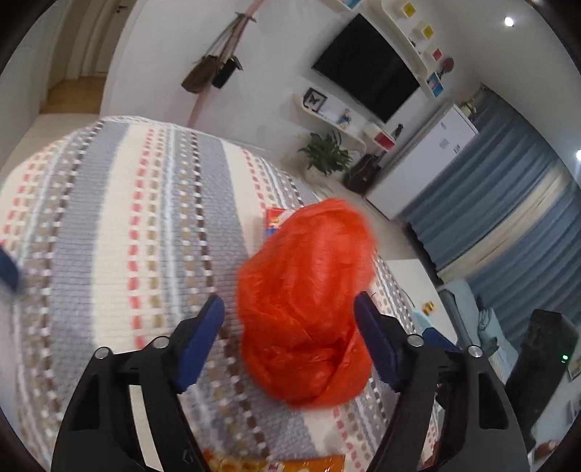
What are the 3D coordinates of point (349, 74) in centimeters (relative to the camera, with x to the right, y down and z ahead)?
(46.4, -130.3, 135.6)

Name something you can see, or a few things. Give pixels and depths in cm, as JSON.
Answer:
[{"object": "striped bedspread", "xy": [108, 218], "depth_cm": 12.4}, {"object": "crumpled orange plastic bag", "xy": [304, 291], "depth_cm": 11.4}]

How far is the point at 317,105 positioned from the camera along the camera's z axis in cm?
158.8

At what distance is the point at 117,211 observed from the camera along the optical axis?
0.432 ft

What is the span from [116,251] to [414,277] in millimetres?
1403

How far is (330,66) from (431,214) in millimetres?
2132

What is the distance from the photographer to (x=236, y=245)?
0.602 ft

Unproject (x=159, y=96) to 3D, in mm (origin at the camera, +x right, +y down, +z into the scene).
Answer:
(-872, -960, 1061)

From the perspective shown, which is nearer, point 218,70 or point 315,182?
point 218,70

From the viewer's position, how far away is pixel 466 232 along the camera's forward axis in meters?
2.056

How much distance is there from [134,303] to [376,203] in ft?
9.139

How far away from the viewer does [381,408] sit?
0.162 meters

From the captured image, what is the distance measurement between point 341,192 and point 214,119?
4.901 ft

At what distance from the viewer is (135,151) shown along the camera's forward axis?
0.548ft

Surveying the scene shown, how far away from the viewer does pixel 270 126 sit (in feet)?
5.386

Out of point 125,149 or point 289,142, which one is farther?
point 289,142

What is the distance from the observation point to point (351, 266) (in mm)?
127

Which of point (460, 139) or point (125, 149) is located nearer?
point (125, 149)
